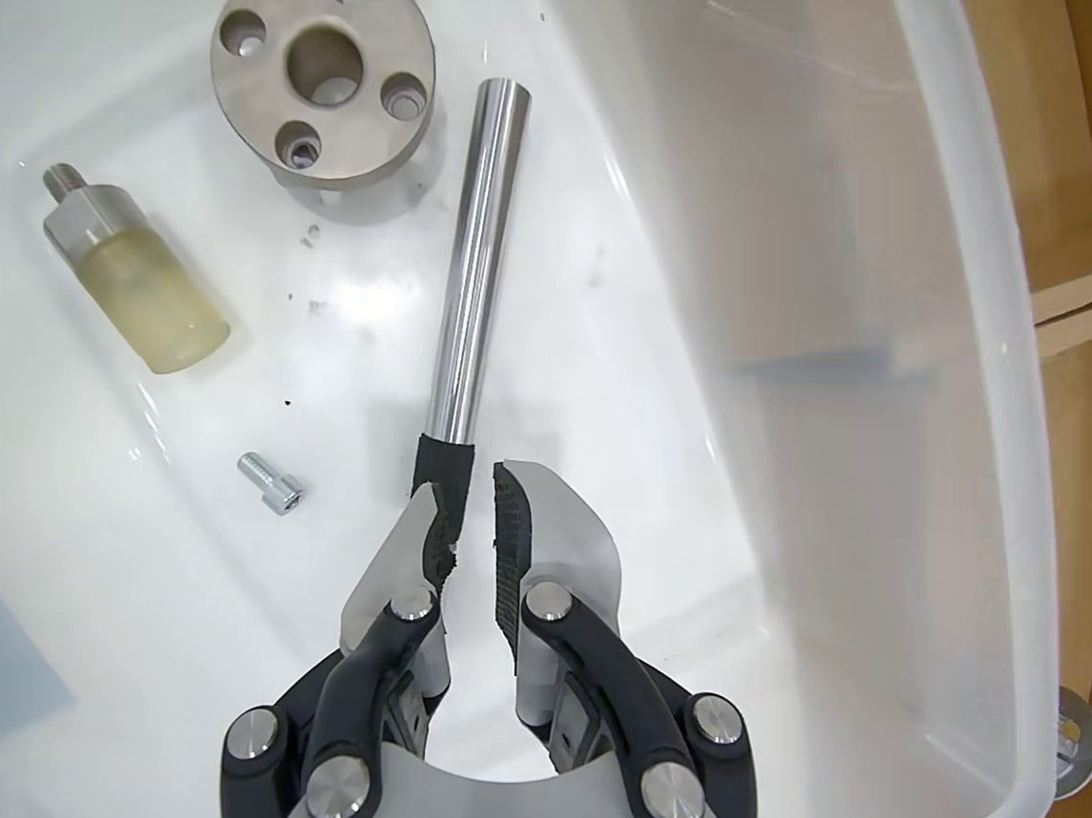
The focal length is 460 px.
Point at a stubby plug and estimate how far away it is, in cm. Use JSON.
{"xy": [134, 275], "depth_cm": 12.3}
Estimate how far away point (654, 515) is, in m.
0.18
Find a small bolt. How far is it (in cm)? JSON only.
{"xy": [270, 483], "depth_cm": 15.3}
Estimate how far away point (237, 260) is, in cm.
14.0
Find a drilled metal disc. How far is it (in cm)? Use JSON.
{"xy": [323, 88], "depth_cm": 12.5}
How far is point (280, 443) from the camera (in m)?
0.15
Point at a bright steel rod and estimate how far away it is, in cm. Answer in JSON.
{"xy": [474, 256], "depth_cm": 13.6}
